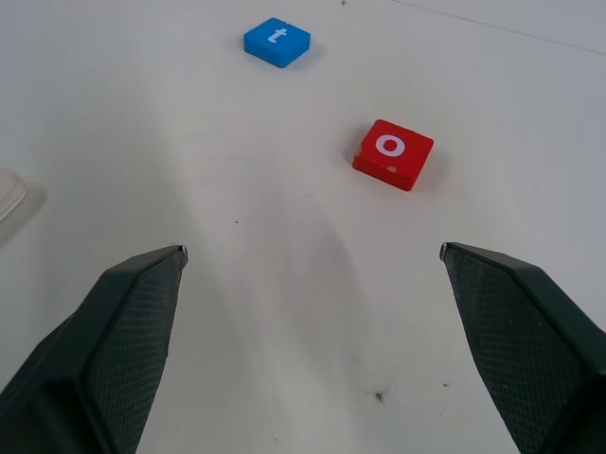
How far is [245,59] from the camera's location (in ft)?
0.74

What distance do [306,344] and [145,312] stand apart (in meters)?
0.07

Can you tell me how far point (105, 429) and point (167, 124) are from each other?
16.0cm

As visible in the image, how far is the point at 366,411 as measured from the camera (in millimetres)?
121

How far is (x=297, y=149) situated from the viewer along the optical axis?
18.6cm

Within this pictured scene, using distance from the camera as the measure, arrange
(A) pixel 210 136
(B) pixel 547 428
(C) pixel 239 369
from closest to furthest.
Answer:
(B) pixel 547 428
(C) pixel 239 369
(A) pixel 210 136

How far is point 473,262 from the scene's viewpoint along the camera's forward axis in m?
0.09

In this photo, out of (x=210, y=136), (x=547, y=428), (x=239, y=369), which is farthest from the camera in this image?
(x=210, y=136)

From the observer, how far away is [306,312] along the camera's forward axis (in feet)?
0.46

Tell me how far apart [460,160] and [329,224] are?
3.09 inches

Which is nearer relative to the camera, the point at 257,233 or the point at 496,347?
the point at 496,347

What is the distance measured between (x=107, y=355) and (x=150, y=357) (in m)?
0.02

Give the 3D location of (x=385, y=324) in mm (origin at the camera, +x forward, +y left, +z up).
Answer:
(136, -32, -36)

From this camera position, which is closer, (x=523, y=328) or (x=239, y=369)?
(x=523, y=328)

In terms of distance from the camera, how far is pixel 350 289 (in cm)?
14.5

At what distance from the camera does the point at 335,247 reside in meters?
0.16

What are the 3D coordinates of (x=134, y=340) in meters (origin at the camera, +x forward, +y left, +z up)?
(0.070, 0.031, -0.021)

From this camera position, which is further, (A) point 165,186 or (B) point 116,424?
(A) point 165,186

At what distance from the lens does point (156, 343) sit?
0.08 meters

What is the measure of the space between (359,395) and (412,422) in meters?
0.02

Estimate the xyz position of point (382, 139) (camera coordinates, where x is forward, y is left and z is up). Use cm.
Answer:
(17.2, -3.9, 4.0)

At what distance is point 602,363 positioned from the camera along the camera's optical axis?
0.182ft

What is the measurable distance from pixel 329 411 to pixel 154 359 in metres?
0.07
